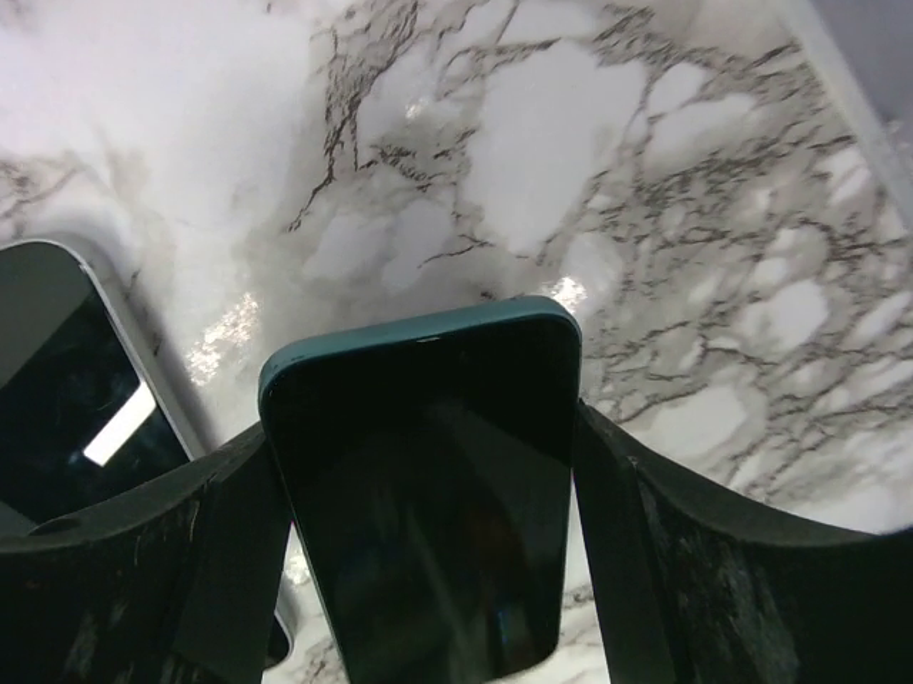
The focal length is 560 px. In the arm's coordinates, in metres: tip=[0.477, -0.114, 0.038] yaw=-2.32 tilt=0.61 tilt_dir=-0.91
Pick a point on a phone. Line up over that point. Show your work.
Phone: at (428, 499)
Going straight down, the gripper lands at: (437, 419)
Gap right in the image ~ -0.003 m
Gap up in the image ~ -0.022 m
Image right, in the arm's axes = (cos(yaw), sin(yaw)) = (cos(-2.32), sin(-2.32)) = (-0.681, -0.732)
Image up, in the arm's axes = (-sin(yaw), cos(yaw)) = (0.732, -0.681)
Move = gap right * image right + gap up * image up = -0.003 * (-0.681, -0.732) + (-0.022) * (0.732, -0.681) = (-0.014, 0.017) m
Goal = tip + move = (0.477, -0.114) + (-0.014, 0.017) = (0.463, -0.097) m
Distance to move = sqrt((-0.014)**2 + 0.017**2) = 0.022 m
Lined up to begin with (within 0.02 m)? 0.022 >= 0.02, so no
